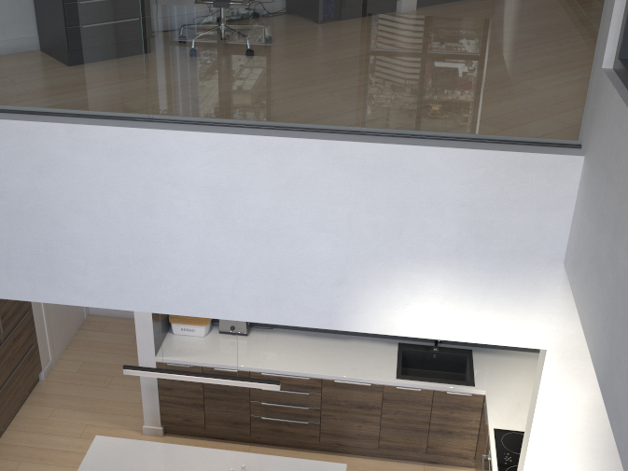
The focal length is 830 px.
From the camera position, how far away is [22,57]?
13.0 feet

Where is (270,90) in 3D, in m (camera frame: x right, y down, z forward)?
(-0.21, -0.68, 3.89)

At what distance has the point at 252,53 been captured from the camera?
3821 mm

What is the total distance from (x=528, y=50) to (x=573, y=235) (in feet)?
2.83

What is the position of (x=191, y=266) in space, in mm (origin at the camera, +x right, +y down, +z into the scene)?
(-634, 160, 4262)

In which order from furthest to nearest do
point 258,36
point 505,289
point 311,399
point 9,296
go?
point 311,399, point 9,296, point 505,289, point 258,36

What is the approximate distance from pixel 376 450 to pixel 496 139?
3.93 metres

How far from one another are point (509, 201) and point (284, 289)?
1.20m

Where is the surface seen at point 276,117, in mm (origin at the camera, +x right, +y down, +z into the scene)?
(-179, -559, 3949)

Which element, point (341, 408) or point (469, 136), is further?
point (341, 408)

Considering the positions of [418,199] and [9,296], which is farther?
[9,296]

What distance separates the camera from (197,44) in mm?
3831

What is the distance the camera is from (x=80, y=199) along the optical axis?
416 centimetres

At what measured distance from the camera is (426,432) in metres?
6.84

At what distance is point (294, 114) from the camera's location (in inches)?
155

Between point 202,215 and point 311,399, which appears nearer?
point 202,215

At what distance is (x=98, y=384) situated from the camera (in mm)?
7848

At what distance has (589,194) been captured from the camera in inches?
141

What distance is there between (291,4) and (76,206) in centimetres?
150

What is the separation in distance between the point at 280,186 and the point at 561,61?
1383 millimetres

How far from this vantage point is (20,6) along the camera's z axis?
3847 mm

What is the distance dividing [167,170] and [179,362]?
3.14 m

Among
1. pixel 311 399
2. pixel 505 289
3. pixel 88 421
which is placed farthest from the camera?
pixel 88 421
